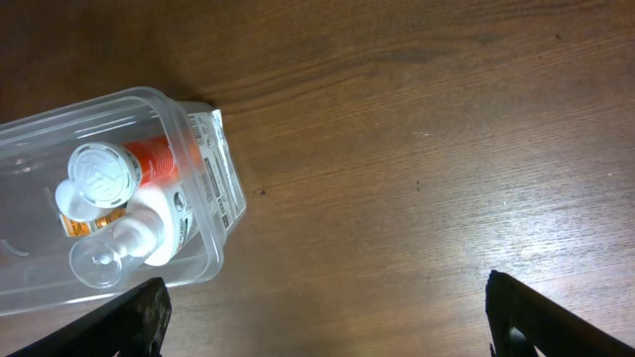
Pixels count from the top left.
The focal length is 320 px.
Question: How far is it, along the gripper's heading, from the fingertips to the white bottle at (149, 234)? Roughly is fine. Use a full sentence.
Answer: Depth-wise, along the approach, the white bottle at (149, 234) lies in front of the fingers by 0.09m.

Question: How far is it, along the gripper's heading, from the fingertips to the container at (45, 244)? Roughly is fine. Use a full sentence.
Answer: Depth-wise, along the approach, the container at (45, 244) lies in front of the fingers by 0.21m.

Question: distance left right from fingers to the container at (45, 244)? Roughly is fine. Use a full sentence.
Answer: In the left-right direction, the container at (45, 244) is displaced from the claw by 0.30m to the left.

Question: Does the white bottle at (149, 234) lie on the left-hand or right-hand side of the gripper? Use a full sentence.
Answer: In the photo, the white bottle at (149, 234) is found to the left of the gripper.

